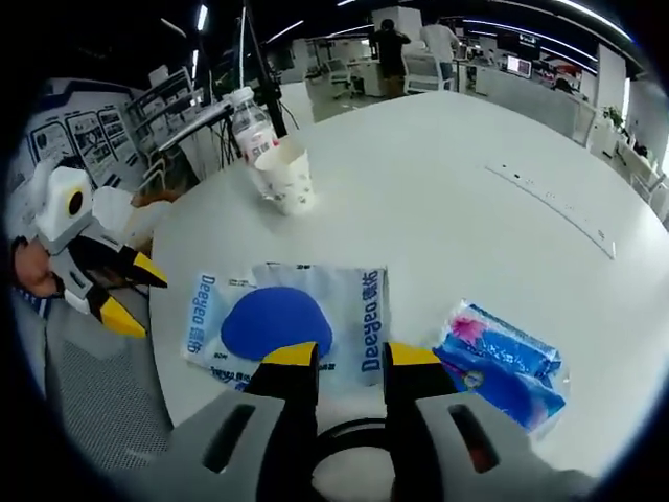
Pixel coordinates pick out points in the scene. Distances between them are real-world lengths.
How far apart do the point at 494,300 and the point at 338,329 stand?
0.484 ft

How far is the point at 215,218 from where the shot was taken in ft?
1.066

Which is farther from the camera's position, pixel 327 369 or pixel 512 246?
pixel 512 246

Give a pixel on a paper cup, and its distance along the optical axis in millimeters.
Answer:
(287, 178), 238 millimeters

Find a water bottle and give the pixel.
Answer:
[251,127]

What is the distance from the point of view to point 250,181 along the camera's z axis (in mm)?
383

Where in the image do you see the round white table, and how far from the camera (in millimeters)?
(439, 178), 298 millimeters

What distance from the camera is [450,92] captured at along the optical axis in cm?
72.7

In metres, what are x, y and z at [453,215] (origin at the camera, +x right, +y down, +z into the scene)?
(0.132, -0.035, 0.245)

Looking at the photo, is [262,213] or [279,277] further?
[262,213]

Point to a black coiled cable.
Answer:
(345, 435)

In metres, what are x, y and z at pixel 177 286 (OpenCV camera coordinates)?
(-0.234, 0.058, 0.240)

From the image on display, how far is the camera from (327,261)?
230mm

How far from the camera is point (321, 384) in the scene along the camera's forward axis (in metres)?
0.145

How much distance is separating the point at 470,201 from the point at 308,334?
25.4cm

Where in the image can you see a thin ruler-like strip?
[549,204]

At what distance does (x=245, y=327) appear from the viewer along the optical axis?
181mm

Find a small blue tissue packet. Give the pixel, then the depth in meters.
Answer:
[502, 356], 0.116 meters

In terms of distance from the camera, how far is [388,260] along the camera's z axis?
0.219 metres

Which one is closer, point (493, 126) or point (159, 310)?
point (159, 310)

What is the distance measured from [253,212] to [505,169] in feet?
1.406

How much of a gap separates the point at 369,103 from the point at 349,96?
785 mm

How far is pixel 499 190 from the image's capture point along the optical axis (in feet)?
0.863
